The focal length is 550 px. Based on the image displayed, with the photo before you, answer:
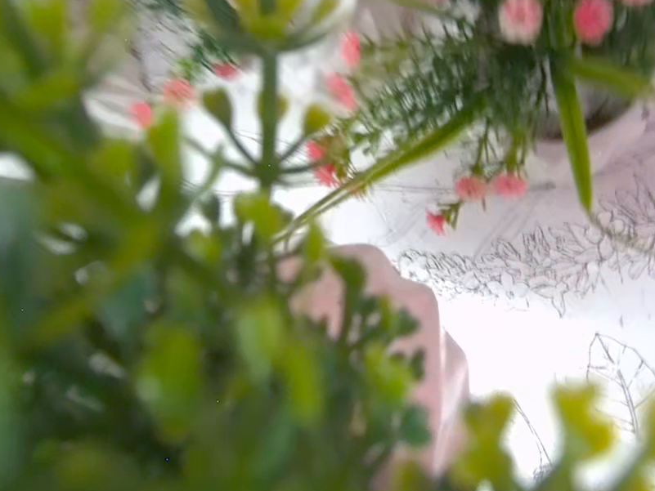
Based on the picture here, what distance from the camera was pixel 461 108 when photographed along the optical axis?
0.178 metres

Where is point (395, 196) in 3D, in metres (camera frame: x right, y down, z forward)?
(0.039, -0.026, 0.299)

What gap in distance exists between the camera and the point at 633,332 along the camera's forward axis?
10.14 inches

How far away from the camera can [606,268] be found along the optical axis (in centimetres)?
26.1

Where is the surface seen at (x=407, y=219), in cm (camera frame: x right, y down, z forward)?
(4.5, -1.4, 29.7)

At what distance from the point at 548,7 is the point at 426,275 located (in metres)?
0.176

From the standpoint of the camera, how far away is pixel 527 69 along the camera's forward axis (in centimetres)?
15.4

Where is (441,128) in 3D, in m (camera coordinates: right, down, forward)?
(0.038, -0.036, 0.175)

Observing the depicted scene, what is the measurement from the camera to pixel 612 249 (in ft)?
0.854

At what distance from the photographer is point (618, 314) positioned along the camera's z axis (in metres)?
0.260

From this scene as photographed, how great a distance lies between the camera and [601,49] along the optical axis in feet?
0.451

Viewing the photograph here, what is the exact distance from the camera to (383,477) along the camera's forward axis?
87 millimetres

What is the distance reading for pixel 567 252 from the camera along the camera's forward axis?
0.268m
